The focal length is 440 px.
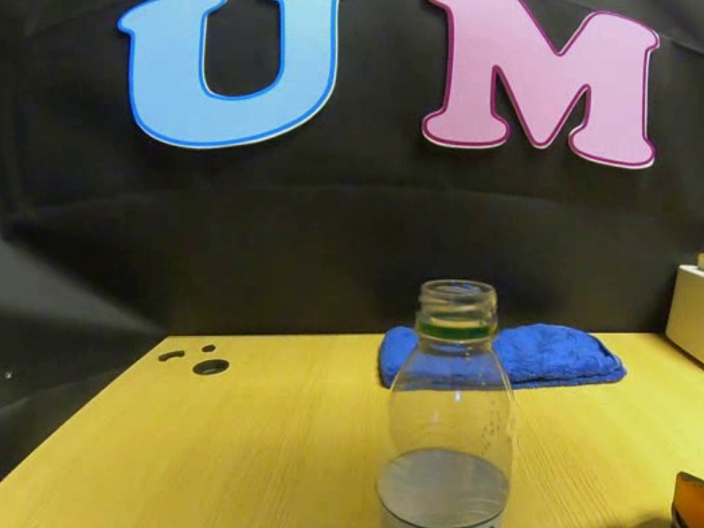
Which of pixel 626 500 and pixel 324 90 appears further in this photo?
pixel 324 90

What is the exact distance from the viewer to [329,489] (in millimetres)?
301

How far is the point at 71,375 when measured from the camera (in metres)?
0.613

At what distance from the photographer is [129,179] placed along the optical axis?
561mm

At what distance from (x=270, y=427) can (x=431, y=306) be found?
31.8 cm

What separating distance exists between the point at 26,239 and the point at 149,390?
39.6cm

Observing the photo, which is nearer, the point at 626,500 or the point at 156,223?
the point at 626,500

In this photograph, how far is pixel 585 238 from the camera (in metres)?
0.580

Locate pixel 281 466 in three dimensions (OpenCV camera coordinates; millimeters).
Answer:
(-66, 198, 334)

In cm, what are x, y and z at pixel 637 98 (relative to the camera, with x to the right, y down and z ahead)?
(39.6, -30.7, 48.7)

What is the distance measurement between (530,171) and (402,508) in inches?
20.83

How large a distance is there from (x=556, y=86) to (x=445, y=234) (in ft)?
0.960

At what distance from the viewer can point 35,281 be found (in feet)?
1.924

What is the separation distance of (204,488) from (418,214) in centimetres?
45.4

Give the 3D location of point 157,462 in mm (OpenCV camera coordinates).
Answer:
(-190, 200, 335)

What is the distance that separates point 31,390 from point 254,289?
0.459 metres

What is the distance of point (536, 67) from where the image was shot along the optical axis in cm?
48.7

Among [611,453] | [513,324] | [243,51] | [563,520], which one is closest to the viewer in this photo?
[563,520]

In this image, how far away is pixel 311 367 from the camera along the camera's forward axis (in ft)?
1.774

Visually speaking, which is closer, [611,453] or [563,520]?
[563,520]

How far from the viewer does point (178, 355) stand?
1.979 ft

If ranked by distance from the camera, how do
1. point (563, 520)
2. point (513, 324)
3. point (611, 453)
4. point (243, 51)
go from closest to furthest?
point (563, 520), point (611, 453), point (243, 51), point (513, 324)

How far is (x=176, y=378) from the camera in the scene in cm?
52.4
